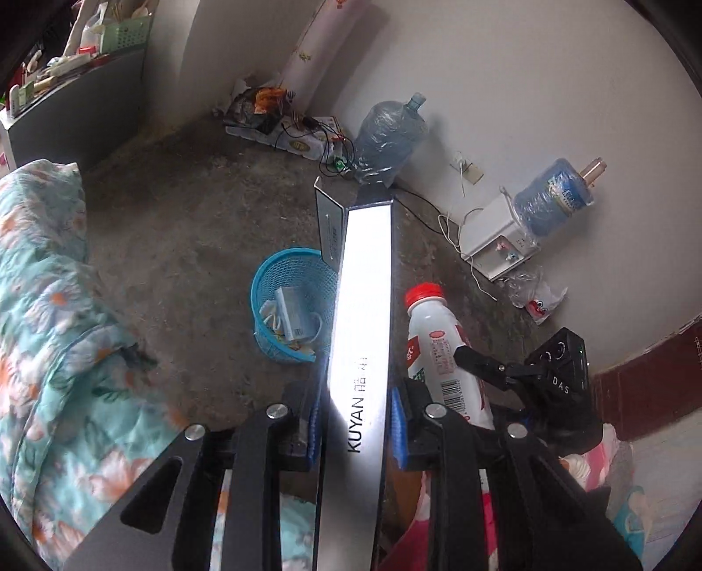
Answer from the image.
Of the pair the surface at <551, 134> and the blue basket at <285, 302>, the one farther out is the surface at <551, 134>.
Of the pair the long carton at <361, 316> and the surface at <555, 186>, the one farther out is the surface at <555, 186>.
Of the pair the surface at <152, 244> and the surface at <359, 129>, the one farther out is the surface at <359, 129>.
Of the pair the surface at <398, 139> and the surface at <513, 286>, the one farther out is the surface at <513, 286>.
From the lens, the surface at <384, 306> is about 11.2 cm away.
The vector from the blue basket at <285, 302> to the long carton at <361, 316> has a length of 54.4 cm.
